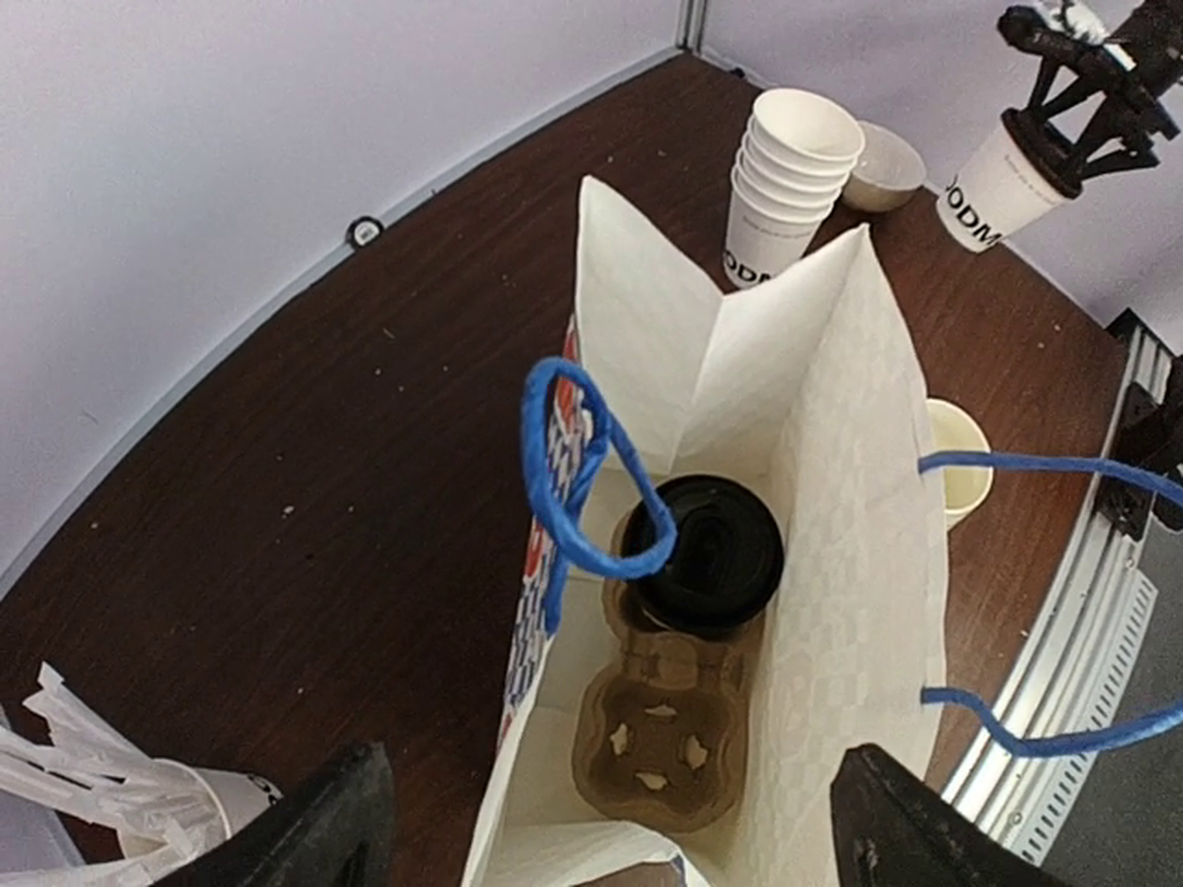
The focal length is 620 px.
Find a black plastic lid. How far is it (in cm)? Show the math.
Location: (721, 573)
Endpoints: (693, 632), (732, 484)
Size in pixels = sqrt((732 - 693)**2 + (632 - 484)**2) = 153 px
Physical size ~ 8.5 cm
Distance from the camera = focal length * physical size / size in pixels = 620 * 8.5 / 153 = 34.4 cm
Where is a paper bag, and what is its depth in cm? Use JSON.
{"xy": [782, 387], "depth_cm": 30.9}
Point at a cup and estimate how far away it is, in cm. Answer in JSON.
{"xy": [1000, 193], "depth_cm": 38.8}
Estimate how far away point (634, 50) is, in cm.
70.7
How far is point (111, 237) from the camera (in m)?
0.36
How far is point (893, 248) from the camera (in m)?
0.59
